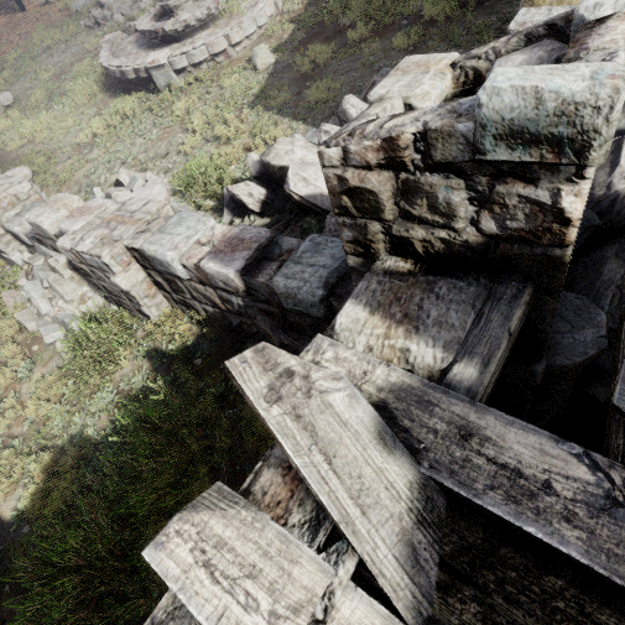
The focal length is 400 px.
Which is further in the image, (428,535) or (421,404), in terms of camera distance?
(421,404)

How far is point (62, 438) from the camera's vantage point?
6.10 meters

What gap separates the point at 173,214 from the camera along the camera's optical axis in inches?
243

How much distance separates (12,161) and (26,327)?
8524 millimetres

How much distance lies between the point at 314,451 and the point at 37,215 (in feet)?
24.7

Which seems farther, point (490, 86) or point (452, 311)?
point (452, 311)

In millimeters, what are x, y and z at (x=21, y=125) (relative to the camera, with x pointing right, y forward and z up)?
(-9557, 13287, 6177)

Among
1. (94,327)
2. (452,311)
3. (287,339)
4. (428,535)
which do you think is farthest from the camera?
(94,327)

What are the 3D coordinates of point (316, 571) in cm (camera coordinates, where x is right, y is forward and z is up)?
(2, 139, -88)

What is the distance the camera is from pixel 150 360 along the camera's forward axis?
6.31 meters

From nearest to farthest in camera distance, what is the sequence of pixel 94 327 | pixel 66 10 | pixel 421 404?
pixel 421 404 → pixel 94 327 → pixel 66 10

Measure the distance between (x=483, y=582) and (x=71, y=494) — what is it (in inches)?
230

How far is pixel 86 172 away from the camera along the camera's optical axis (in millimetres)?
10599

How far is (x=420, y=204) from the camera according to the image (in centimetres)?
204

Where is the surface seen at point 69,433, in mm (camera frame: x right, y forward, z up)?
(-3599, 6131, -1798)

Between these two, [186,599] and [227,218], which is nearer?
[186,599]

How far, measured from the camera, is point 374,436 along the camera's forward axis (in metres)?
1.53

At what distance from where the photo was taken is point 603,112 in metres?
1.30

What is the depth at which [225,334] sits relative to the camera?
6.02 m

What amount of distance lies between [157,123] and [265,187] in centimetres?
610

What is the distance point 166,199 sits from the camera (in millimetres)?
6320

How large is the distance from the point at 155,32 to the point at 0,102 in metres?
8.46

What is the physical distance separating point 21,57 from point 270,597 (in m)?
25.2
